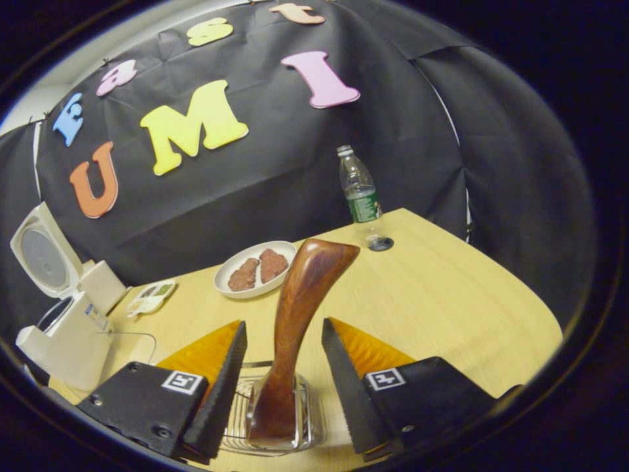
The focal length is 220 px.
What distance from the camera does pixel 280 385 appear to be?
0.313ft

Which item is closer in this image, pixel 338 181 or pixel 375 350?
pixel 375 350

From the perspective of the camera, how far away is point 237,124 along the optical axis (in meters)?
0.50

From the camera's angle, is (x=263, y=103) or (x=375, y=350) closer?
(x=375, y=350)

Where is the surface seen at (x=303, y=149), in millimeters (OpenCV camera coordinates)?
(-25, -279, 551)

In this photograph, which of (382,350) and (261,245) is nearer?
(382,350)

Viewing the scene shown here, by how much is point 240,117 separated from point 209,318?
0.60m

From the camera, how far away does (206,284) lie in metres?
0.45

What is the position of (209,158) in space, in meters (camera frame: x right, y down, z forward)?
(-0.303, -0.266, 0.526)

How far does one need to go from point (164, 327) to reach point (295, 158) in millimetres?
586

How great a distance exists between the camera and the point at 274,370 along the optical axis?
9.8 cm

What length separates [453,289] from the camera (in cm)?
23.5

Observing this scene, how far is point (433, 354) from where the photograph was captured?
15.9 centimetres

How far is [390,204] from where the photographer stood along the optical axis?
25.68 inches

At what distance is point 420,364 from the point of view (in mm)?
72

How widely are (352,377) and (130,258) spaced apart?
84.9cm

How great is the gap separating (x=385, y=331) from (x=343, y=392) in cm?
15.2

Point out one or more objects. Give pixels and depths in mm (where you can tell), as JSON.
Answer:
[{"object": "plate", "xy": [255, 267], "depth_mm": 445}, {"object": "chopstick holder", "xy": [303, 419]}, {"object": "wooden spoon", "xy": [297, 315], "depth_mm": 97}]
